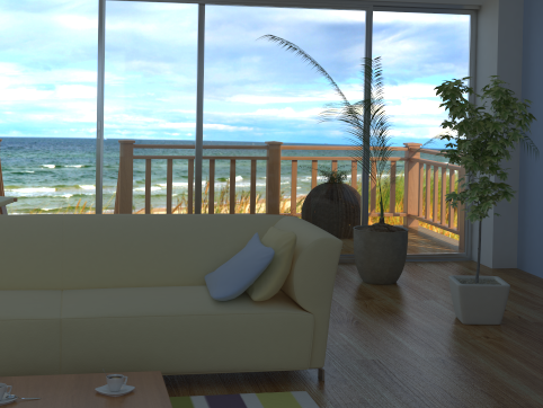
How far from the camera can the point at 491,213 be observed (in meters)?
7.55

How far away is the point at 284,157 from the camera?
7.53m

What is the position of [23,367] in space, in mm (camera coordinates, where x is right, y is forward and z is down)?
(-1020, 4189, 669)

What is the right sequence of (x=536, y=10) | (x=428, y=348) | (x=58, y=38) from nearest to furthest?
1. (x=428, y=348)
2. (x=536, y=10)
3. (x=58, y=38)

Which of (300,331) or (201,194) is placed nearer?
(300,331)

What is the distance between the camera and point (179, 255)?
4.93 m

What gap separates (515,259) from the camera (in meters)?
7.59

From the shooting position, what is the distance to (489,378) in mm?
4630

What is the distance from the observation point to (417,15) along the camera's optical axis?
302 inches

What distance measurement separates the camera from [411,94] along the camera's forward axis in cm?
773

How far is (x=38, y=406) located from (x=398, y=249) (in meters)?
3.73

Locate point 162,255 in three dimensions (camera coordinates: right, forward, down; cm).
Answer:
(-53, 491, 25)

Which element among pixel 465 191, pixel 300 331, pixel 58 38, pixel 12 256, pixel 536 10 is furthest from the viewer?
pixel 58 38

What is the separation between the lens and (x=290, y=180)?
7559 mm

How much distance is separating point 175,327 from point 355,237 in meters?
2.75

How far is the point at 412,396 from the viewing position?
434cm

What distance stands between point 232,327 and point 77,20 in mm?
9966

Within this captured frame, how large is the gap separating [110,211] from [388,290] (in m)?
2.11

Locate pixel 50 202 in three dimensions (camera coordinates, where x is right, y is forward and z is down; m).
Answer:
(-3.02, 13.72, -0.03)

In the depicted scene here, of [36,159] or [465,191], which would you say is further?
[36,159]

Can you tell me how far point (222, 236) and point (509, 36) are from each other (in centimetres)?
343

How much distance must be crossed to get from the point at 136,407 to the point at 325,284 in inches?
50.0

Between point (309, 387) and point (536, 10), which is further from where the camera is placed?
point (536, 10)
